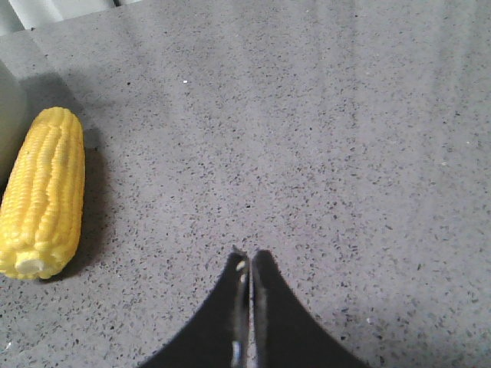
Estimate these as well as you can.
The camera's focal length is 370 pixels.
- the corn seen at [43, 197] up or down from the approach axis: Down.
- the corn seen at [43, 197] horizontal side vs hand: Left.
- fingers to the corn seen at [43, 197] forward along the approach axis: 12.2 cm.
